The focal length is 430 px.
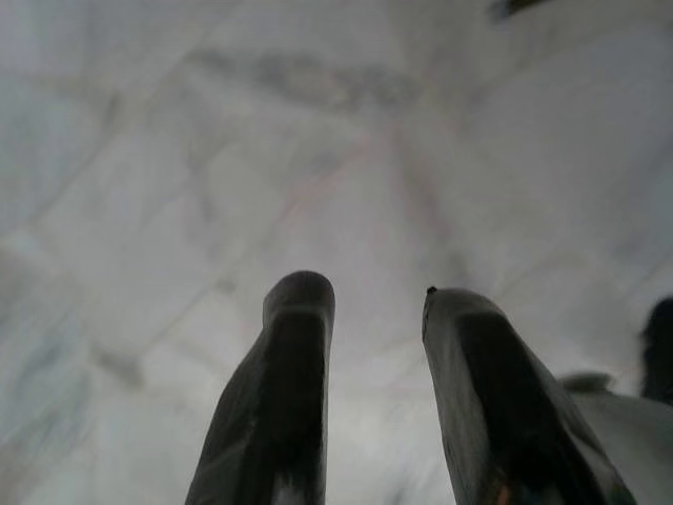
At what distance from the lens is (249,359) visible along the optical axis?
0.07 m

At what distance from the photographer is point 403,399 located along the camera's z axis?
2.179ft

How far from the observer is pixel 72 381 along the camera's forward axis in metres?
0.81

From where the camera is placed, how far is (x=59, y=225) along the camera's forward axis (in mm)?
840

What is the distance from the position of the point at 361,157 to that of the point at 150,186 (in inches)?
16.07

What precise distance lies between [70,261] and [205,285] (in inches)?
12.24

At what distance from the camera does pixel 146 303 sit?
0.78 meters

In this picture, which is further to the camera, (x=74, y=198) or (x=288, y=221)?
(x=74, y=198)

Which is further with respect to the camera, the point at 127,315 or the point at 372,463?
the point at 127,315

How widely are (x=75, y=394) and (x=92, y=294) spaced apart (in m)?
0.19

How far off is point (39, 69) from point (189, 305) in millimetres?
580

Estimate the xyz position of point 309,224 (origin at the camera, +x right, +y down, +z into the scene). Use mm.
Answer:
(-48, -43, 684)

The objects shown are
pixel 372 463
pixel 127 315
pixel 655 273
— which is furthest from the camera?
pixel 127 315

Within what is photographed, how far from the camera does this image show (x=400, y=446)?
0.67 m

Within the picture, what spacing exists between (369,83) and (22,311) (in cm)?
79.4

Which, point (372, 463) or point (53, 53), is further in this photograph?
point (53, 53)

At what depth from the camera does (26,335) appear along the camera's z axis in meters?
0.84

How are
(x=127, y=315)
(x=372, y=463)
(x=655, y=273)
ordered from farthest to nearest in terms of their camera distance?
(x=127, y=315) → (x=372, y=463) → (x=655, y=273)

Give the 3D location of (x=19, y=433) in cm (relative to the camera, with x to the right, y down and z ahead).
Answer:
(-62.6, 35.6, 83.8)

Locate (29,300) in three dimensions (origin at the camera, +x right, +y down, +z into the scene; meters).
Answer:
(-0.612, 0.096, 0.843)

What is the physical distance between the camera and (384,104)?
66.3 cm

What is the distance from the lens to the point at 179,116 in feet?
2.61

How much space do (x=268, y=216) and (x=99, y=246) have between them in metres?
0.37
